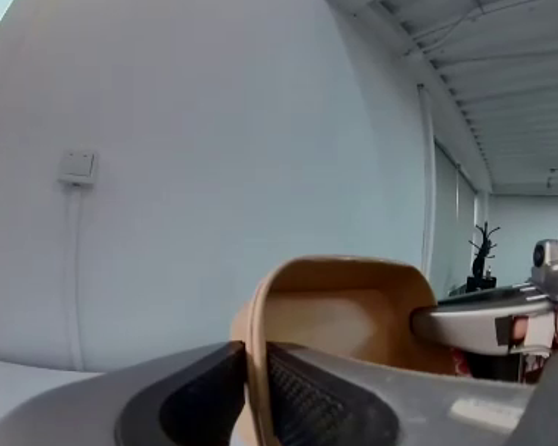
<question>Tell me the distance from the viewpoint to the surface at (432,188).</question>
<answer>149.8 cm, roughly.</answer>
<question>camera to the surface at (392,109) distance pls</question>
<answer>Somewhere near 118.9 cm.</answer>
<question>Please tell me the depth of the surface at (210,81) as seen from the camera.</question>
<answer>About 55.3 cm from the camera.</answer>
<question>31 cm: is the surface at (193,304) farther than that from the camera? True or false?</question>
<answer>true</answer>
